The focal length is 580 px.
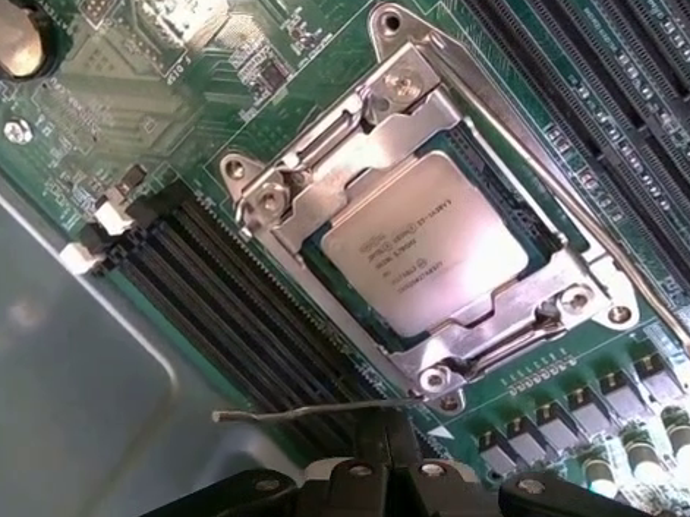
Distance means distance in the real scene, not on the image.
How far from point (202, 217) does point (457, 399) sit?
93 mm

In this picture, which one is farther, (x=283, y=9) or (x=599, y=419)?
(x=599, y=419)

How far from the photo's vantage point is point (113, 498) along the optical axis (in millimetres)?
150

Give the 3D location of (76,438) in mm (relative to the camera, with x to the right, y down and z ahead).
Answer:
(-72, 48, 152)

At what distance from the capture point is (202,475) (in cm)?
17.6

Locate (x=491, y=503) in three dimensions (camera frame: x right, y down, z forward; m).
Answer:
(0.025, 0.042, 0.099)

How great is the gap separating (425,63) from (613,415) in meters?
0.110

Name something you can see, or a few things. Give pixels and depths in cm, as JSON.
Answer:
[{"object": "cover", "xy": [350, 142], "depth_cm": 14.2}, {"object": "long lever", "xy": [598, 237], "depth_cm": 14.3}, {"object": "thin lever", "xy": [303, 410], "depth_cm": 18.7}, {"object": "cpu", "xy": [422, 242], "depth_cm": 14.8}]

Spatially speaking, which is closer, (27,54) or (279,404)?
(27,54)

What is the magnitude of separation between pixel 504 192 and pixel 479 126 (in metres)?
0.017

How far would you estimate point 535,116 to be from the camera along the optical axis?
0.439 feet

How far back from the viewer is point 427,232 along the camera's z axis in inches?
5.76

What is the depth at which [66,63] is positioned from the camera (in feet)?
0.515

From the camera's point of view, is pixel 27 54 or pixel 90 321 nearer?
pixel 27 54

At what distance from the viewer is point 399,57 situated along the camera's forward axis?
133 mm

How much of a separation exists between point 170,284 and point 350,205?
0.212 ft

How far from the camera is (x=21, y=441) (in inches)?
5.53

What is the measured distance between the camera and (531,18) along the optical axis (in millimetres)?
125
